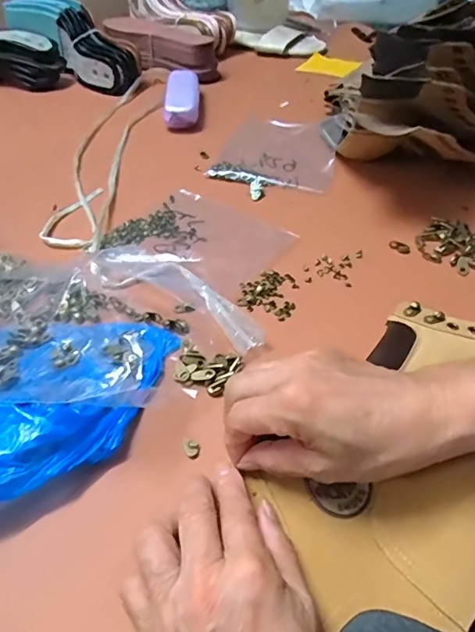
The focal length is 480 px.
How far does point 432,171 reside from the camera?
1.769 feet

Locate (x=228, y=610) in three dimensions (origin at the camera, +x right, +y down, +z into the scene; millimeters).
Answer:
(-4, 122, 200)

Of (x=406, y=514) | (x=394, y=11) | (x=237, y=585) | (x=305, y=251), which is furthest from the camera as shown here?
(x=394, y=11)

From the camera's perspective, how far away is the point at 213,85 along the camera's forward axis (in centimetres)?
73.3

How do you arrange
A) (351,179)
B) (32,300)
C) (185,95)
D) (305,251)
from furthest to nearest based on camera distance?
(185,95), (351,179), (305,251), (32,300)

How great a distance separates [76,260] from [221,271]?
13.4cm

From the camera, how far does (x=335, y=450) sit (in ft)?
0.781

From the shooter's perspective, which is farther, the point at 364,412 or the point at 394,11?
the point at 394,11

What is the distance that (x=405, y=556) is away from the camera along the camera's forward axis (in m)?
0.259

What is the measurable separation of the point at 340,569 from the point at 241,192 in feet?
1.276

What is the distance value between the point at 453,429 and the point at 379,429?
0.116ft

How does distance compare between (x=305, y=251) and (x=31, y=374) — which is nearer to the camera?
(x=31, y=374)

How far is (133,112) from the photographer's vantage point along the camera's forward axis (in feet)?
2.202

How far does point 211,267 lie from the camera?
43.5 cm

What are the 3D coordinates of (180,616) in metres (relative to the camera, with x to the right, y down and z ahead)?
(-0.024, 0.128, 0.205)

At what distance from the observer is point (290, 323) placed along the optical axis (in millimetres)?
393

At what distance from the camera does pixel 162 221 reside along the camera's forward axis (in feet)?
1.617

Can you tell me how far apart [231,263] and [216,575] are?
28.2 cm

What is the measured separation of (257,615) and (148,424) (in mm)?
146

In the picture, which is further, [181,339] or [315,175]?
[315,175]

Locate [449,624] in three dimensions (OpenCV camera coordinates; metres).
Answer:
(0.105, 0.154, 0.239)

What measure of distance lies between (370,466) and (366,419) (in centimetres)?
2.5

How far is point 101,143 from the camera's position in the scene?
1.997 ft
